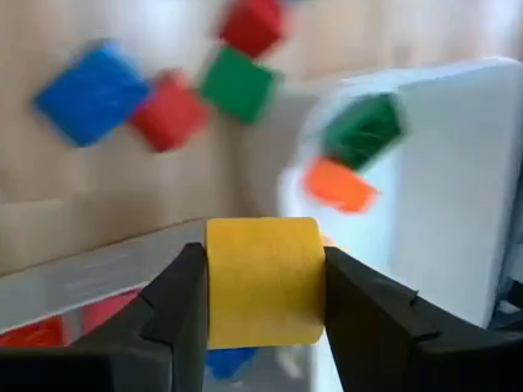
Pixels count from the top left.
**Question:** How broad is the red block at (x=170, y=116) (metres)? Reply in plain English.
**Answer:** The true width of the red block at (x=170, y=116) is 0.03 metres.

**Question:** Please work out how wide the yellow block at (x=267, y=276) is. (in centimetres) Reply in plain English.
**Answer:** The yellow block at (x=267, y=276) has a width of 3 centimetres.

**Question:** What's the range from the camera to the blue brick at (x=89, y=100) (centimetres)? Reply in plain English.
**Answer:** The depth of the blue brick at (x=89, y=100) is 19 centimetres.

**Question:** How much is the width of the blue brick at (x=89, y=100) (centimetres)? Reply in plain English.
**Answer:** Side to side, the width of the blue brick at (x=89, y=100) is about 5 centimetres.

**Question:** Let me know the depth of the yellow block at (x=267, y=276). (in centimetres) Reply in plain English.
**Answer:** In camera coordinates, the yellow block at (x=267, y=276) has a depth of 9 centimetres.

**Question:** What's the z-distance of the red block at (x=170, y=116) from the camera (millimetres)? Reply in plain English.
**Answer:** The red block at (x=170, y=116) appears at a camera distance of 202 millimetres.

